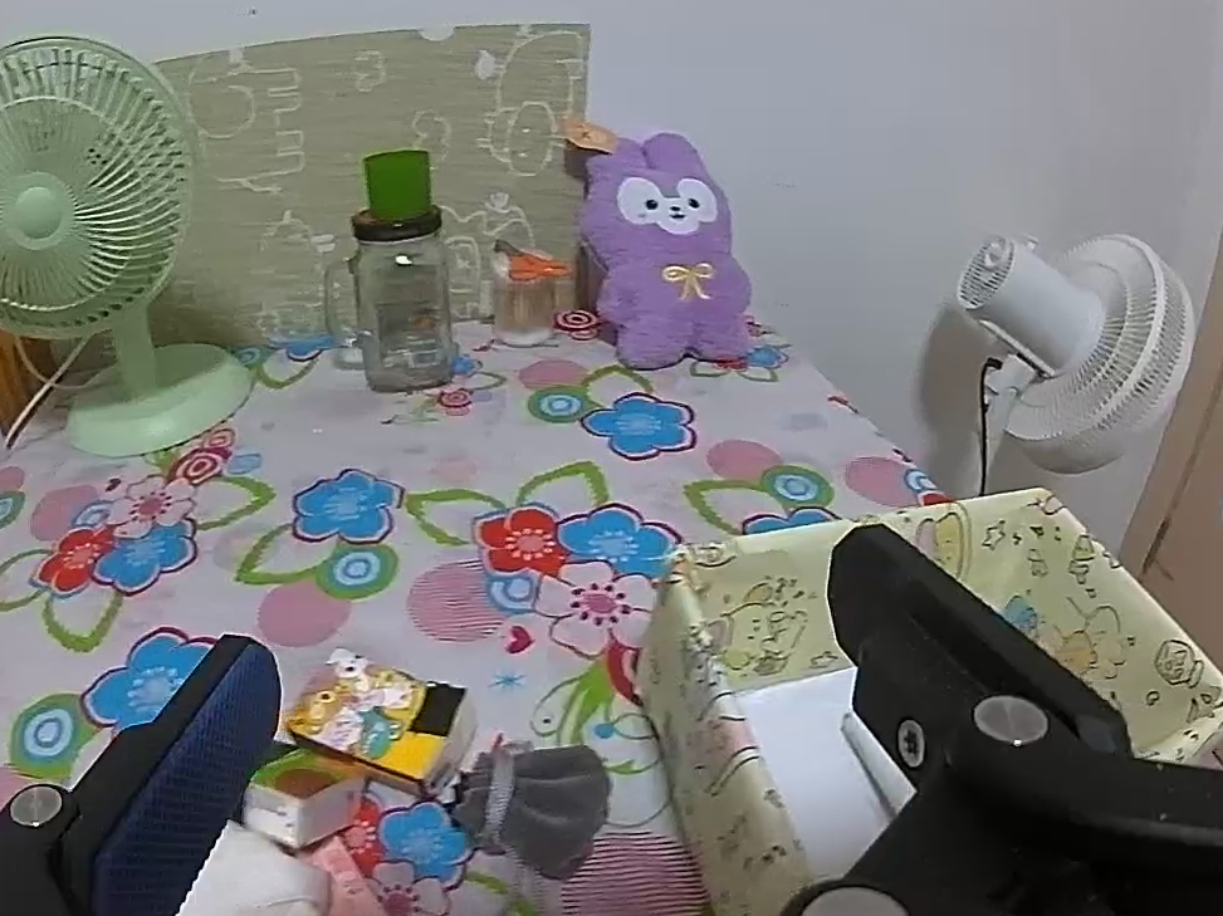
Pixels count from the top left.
Question: Gust hitting the green fan on its centre-facing side: would it move left or right in the photo? Format: JSON
Answer: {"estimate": "left"}

Question: After flipping this image so top swaps with bottom, is the green fan on the left or right? Format: JSON
Answer: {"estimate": "left"}

Question: For the green fan and the purple plush to be equally far from the camera by moving only the purple plush, should the purple plush go toward the camera or away from the camera? Format: JSON
Answer: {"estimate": "toward the camera"}

Question: Which border of the frame, left or right, lies furthest from the white cloth located at (255,907)? Format: JSON
Answer: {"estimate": "right"}

